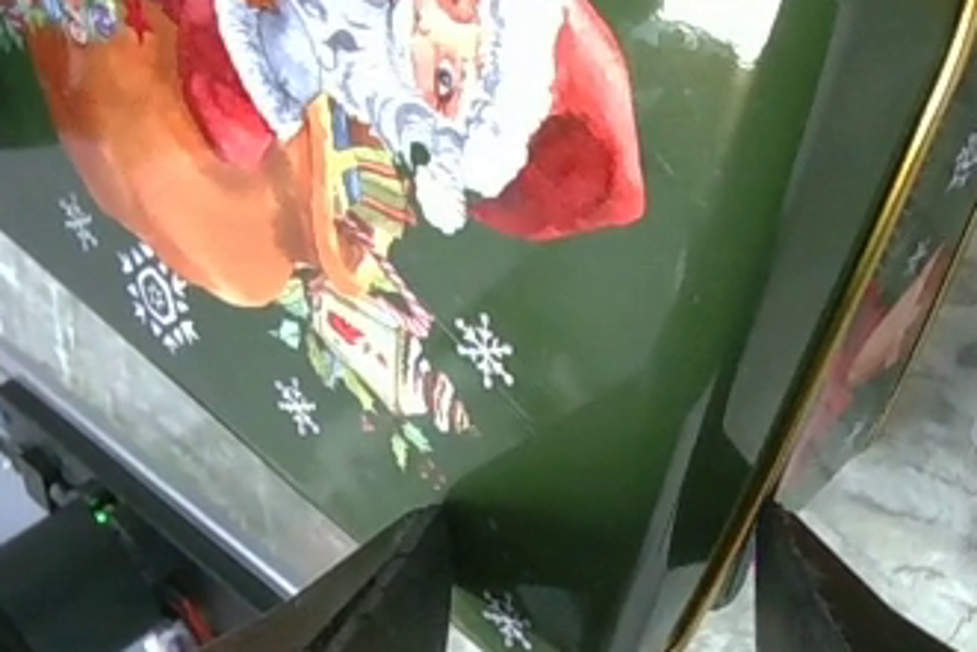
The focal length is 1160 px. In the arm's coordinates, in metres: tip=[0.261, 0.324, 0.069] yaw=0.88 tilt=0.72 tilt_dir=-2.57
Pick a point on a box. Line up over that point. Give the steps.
Box: at (476, 66)
Spot straight below the gripper: (598, 536)
Offset right in the picture ≈ -0.003 m
Offset up in the picture ≈ 0.065 m
Picture right, in the arm's axes = (cos(yaw), sin(yaw)) = (cos(0.88), sin(0.88)) = (0.637, 0.771)
Picture up, in the arm's axes = (-sin(yaw), cos(yaw)) = (-0.771, 0.637)
Move = offset right * picture right + offset up * picture up = -0.003 * (0.637, 0.771) + 0.065 * (-0.771, 0.637) = (-0.052, 0.039) m
Goal = tip + move = (0.261, 0.324) + (-0.052, 0.039) = (0.209, 0.363) m
Length of the move = sqrt((-0.052)^2 + 0.039^2) = 0.065 m
Lined up before the move (within 0.02 m)? 0.065 >= 0.02, so no
